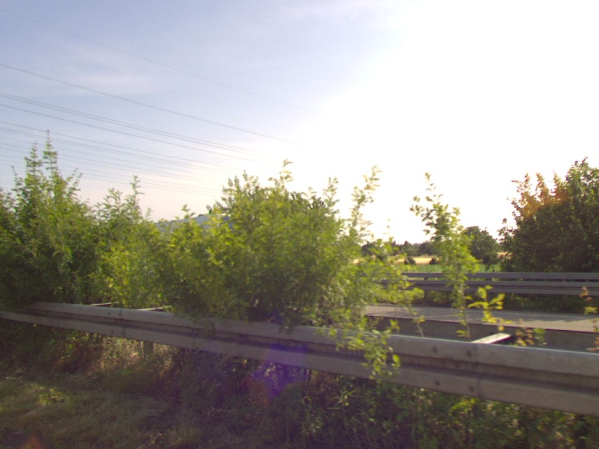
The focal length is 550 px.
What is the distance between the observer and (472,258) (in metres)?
3.94

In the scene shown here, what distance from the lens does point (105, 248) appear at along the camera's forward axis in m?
7.05

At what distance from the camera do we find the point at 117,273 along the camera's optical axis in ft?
19.9

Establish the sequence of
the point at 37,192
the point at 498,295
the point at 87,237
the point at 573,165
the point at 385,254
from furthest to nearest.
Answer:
1. the point at 573,165
2. the point at 37,192
3. the point at 87,237
4. the point at 385,254
5. the point at 498,295

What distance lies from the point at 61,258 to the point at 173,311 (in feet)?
5.21

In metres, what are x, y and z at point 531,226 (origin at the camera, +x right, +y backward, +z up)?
(18.18, -42.04, -0.15)

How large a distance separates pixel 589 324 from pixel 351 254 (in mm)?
1564

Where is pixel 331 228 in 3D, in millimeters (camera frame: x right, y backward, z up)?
(238, -4020, -32)

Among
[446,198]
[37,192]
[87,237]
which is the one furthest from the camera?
[37,192]

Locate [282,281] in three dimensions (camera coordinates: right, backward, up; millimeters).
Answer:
(-111, -3910, -395)

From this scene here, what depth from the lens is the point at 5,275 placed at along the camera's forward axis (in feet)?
23.1

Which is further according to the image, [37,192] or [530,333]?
[37,192]

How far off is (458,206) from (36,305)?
5702 mm

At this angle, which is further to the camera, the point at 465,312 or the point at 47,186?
the point at 47,186

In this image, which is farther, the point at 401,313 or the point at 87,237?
the point at 87,237

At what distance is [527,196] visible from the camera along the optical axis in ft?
51.6

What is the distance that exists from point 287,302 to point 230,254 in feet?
2.09

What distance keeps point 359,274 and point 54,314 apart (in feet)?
38.8

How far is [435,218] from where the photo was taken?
387 cm

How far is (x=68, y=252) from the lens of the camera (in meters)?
6.68

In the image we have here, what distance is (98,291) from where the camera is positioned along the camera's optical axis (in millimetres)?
6147

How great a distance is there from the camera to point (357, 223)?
375 cm

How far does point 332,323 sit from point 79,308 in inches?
220
